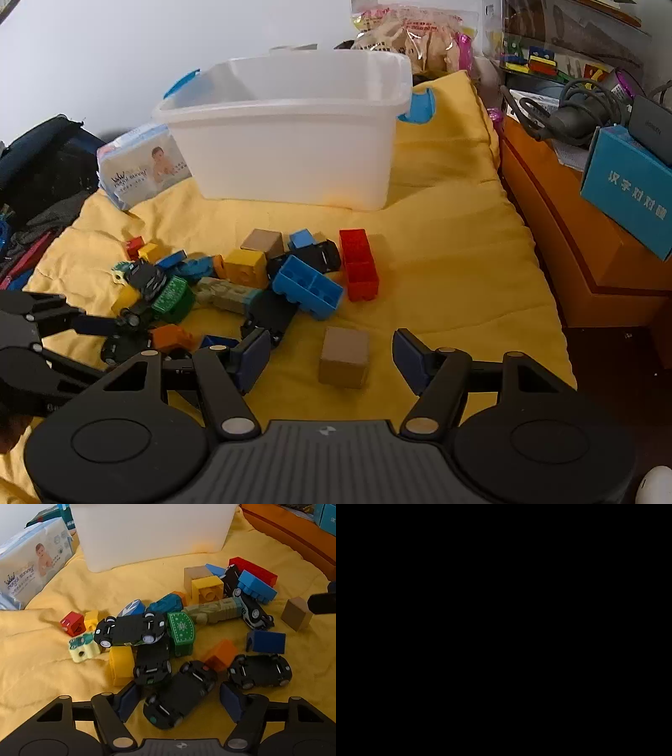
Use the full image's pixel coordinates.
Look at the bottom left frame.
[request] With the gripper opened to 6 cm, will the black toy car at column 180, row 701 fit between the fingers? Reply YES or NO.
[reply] YES
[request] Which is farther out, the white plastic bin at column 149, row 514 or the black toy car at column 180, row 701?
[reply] the white plastic bin
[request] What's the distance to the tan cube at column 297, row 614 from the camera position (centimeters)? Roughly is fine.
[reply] 20 cm
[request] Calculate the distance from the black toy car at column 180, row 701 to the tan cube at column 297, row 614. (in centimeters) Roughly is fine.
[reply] 17 cm
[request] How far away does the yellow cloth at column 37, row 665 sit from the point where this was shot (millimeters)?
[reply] 160 mm
